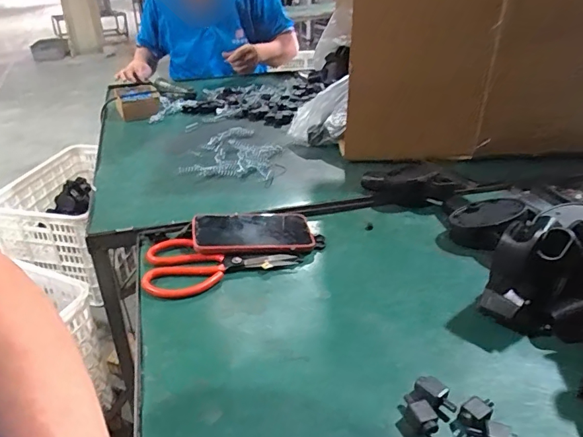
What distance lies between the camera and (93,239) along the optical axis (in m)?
0.617

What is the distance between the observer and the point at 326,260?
59.3 cm

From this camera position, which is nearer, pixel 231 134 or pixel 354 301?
pixel 354 301

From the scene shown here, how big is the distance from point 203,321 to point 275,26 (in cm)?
111.7

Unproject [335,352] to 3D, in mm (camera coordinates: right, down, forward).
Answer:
(44, 137, 457)

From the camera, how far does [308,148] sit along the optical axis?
927mm

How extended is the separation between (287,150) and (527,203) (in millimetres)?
448

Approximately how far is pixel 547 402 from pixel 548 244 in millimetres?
145

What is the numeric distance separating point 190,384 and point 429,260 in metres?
0.347

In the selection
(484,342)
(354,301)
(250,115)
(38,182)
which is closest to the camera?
(484,342)

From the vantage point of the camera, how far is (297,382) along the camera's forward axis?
42.0 cm

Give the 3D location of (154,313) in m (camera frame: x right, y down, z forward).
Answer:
(-0.154, 0.107, 0.487)

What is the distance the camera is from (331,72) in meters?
1.191

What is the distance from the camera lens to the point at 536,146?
0.856m

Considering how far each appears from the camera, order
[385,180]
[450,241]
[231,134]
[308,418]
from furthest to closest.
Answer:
1. [231,134]
2. [385,180]
3. [450,241]
4. [308,418]

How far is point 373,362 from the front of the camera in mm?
448

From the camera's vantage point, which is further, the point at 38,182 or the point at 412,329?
the point at 38,182

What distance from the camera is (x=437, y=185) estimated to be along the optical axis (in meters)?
0.686

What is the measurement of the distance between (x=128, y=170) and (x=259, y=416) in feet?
1.921

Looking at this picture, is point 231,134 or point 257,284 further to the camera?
point 231,134

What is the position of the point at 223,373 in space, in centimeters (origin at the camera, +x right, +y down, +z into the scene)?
(-6.5, 14.9, 41.9)

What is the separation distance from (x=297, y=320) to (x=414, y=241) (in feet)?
0.742

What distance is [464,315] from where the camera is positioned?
0.501m
